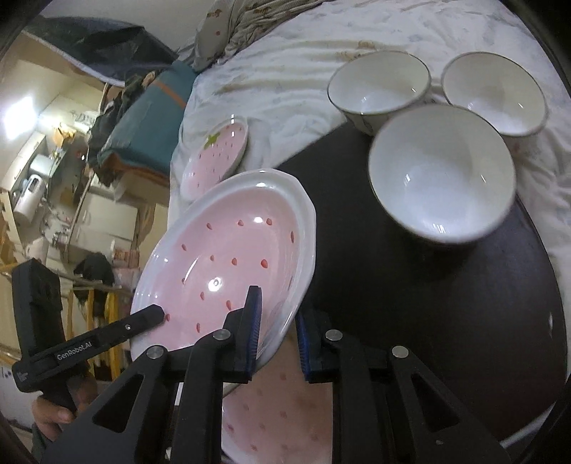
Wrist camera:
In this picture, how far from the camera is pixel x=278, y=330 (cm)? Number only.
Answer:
9.3
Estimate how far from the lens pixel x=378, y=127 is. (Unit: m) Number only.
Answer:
0.168
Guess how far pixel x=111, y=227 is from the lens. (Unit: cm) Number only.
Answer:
201.6
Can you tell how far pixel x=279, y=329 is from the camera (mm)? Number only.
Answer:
93
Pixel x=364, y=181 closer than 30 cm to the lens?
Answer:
yes
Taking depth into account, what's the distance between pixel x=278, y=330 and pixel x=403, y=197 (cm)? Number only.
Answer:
13.9
